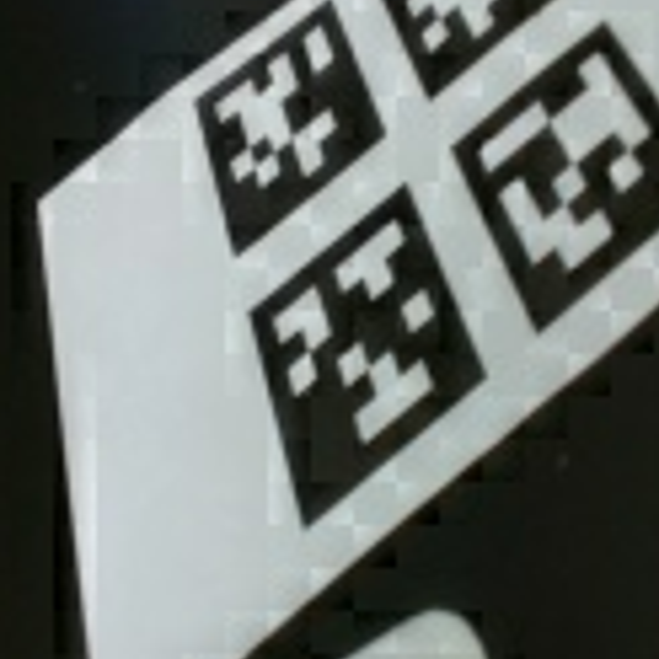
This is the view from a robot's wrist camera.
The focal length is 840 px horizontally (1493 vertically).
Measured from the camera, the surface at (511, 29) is 9.6 inches away.
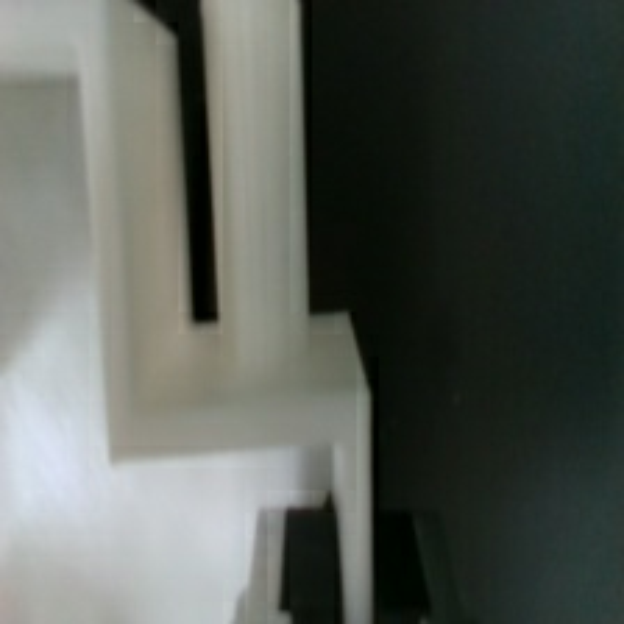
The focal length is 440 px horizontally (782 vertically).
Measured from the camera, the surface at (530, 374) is 3.4 inches away.
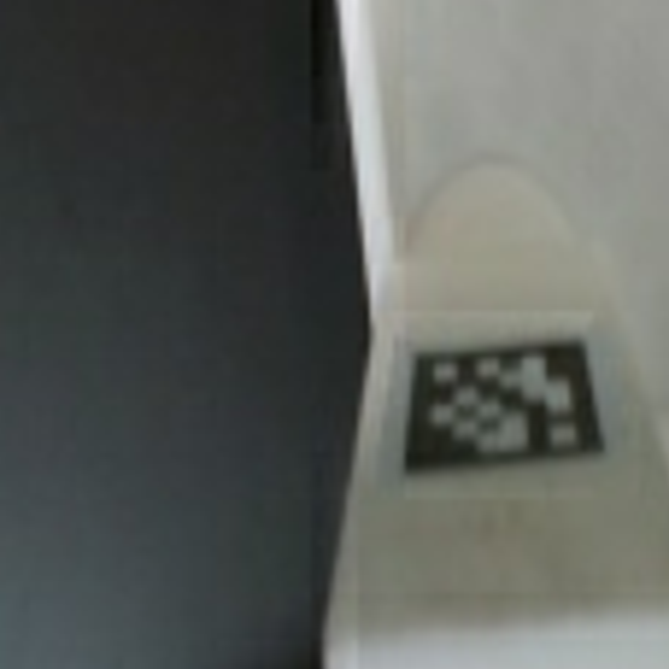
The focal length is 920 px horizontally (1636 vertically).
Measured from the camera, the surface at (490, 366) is 4.2 inches away.
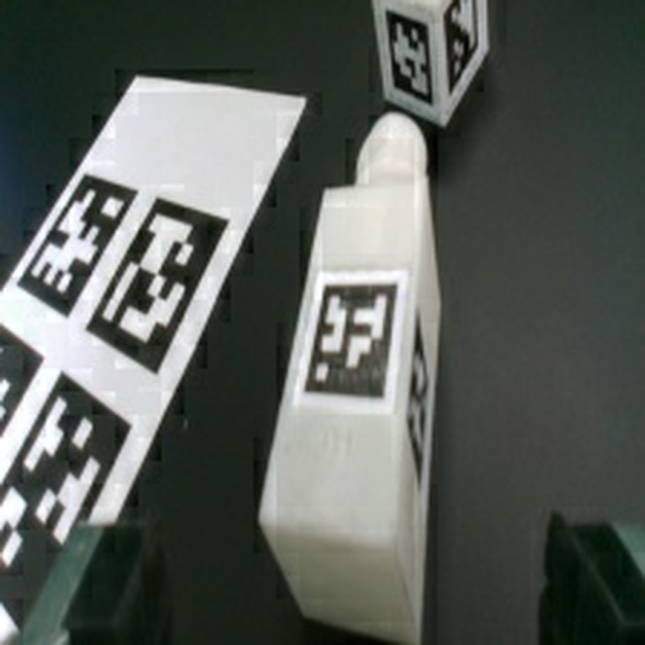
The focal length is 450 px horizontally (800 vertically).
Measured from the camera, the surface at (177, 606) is 5.1 inches away.
